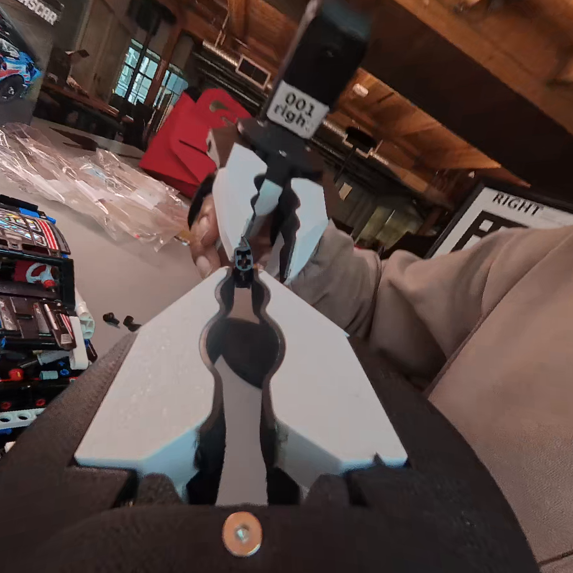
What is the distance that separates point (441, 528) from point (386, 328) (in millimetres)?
347

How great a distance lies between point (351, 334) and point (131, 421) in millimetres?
356

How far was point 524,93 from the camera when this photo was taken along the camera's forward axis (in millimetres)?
3847

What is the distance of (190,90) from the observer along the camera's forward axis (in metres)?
4.594

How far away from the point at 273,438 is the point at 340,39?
0.240 metres

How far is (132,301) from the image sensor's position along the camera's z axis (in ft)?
1.183

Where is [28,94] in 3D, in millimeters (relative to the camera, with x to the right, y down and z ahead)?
(-441, -324, 536)

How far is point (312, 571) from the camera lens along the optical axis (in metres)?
0.045

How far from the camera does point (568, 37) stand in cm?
368.1

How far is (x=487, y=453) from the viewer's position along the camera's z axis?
0.789 feet

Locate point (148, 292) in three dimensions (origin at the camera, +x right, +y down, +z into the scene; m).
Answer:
(-0.178, 0.009, 0.407)

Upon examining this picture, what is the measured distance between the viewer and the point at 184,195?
1.057 m

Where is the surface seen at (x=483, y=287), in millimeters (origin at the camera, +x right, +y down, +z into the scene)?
(187, 4, 358)

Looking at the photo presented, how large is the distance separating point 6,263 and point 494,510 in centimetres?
30.3

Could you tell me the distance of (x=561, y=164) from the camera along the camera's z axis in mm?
4359

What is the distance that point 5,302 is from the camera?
0.172 meters
